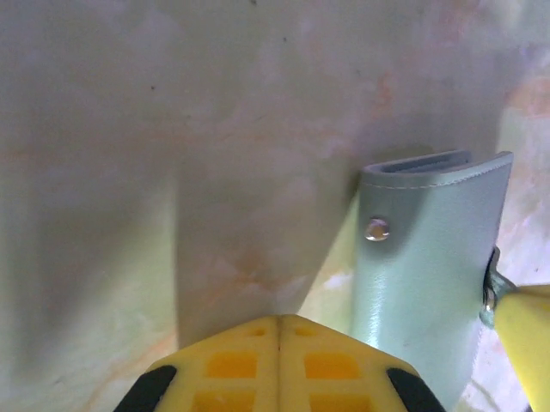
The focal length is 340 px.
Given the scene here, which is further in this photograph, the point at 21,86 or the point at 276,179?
the point at 276,179

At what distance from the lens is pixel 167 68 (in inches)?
2.44

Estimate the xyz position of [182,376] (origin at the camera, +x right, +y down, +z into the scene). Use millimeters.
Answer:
(-17, 31, 61)

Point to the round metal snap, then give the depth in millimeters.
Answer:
(377, 228), 93 millimeters

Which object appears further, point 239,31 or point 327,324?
point 327,324

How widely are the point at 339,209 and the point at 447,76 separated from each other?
68 millimetres

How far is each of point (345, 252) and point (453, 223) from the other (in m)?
0.033

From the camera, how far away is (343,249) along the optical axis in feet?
0.345

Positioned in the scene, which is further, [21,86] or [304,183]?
[304,183]

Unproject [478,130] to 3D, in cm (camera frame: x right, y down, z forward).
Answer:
(8.8, -3.3, 14.5)

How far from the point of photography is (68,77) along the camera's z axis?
53 mm

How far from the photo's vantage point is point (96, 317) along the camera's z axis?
64 mm

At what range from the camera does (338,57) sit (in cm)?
8.7

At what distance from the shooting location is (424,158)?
0.115m

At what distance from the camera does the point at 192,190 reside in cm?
7.0

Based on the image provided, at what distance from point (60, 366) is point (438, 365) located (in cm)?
11.5

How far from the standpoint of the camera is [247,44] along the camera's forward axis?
0.071 metres

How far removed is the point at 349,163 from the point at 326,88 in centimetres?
2.3
